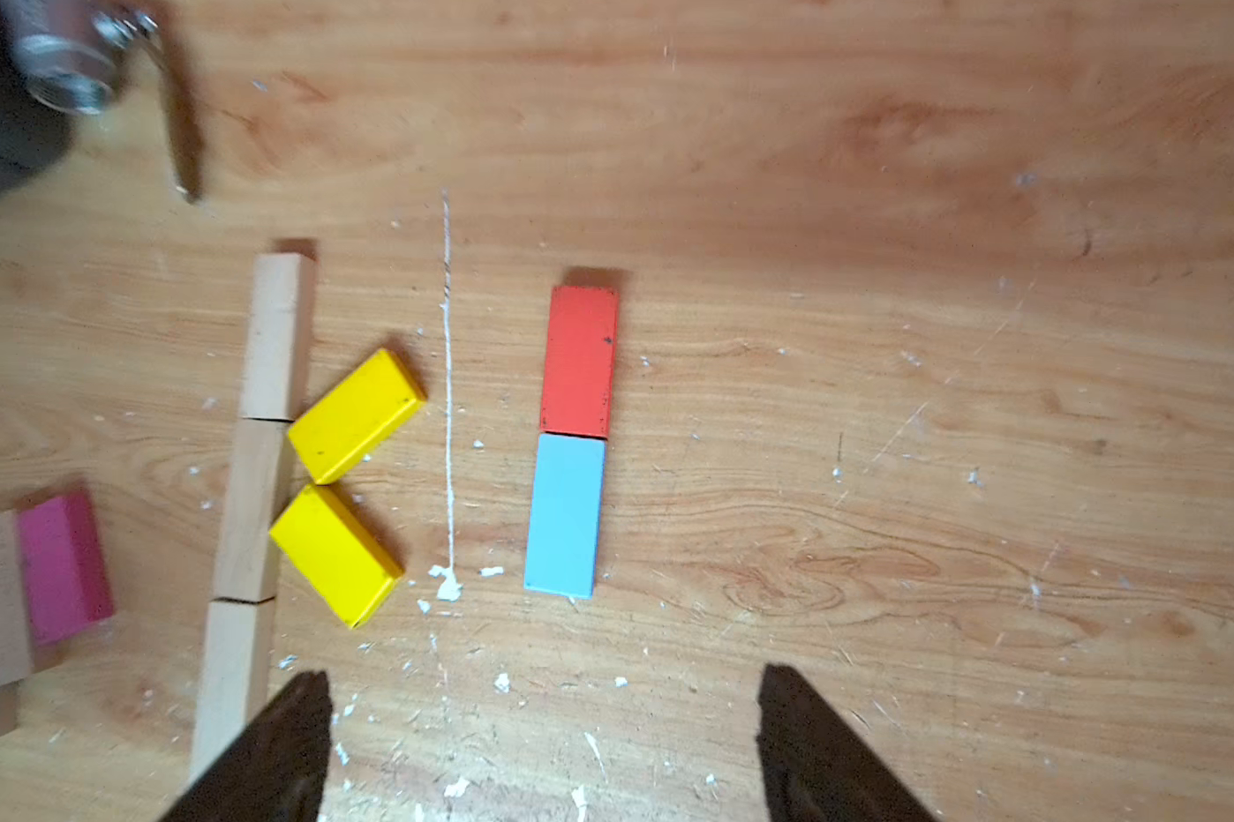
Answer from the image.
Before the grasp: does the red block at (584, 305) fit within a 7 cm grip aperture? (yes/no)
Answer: yes
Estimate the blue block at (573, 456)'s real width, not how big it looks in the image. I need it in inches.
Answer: around 1.1 in
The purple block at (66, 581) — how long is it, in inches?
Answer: around 2.4 in
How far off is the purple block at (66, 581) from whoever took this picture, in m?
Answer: around 0.287 m
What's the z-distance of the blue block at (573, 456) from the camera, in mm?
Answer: around 253 mm
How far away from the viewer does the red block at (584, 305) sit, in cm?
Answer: around 26.2 cm
